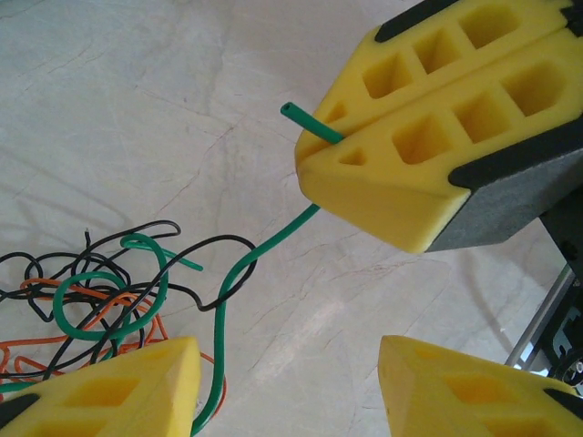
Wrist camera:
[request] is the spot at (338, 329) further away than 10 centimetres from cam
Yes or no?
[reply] Yes.
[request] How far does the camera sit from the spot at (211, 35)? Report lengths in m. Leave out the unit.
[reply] 0.223
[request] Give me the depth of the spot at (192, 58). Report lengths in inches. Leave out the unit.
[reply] 8.5
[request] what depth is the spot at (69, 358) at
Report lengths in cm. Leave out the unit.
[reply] 17.0
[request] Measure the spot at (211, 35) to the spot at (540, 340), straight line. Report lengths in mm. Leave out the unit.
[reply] 372
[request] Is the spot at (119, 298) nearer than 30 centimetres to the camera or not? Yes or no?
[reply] Yes.
